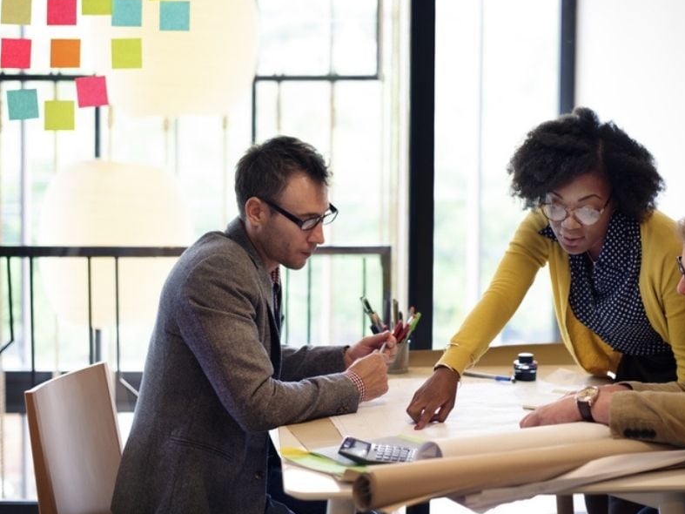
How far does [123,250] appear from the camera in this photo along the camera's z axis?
9.96 ft

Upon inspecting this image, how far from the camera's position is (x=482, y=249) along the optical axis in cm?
340

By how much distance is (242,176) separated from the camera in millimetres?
2145

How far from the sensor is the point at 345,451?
1.67 m

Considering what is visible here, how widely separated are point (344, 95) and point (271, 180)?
114 centimetres

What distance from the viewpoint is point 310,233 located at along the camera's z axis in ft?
6.97

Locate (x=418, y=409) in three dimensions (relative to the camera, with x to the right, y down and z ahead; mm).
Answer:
(143, 286, 1990)

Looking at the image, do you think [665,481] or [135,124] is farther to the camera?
[135,124]

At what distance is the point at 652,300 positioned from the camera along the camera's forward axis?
2258mm

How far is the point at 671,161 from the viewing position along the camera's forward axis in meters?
3.37

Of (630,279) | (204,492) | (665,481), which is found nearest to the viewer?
(665,481)

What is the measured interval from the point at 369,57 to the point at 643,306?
49.4 inches

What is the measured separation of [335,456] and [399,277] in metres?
1.59

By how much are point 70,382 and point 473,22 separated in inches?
70.5

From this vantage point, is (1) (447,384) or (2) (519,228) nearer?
(1) (447,384)

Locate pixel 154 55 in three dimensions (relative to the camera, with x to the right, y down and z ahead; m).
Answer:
(-0.53, -0.57, 2.98)

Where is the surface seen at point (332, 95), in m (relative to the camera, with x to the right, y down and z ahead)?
(-0.03, -0.49, 3.18)

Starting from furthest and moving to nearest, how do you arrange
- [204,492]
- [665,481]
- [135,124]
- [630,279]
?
[135,124] > [630,279] > [204,492] > [665,481]

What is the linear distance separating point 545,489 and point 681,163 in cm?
206

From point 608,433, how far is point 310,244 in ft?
2.36

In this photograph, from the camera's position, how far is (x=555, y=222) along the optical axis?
7.61 ft

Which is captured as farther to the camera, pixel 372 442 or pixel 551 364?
pixel 551 364

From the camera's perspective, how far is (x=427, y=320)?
322 cm
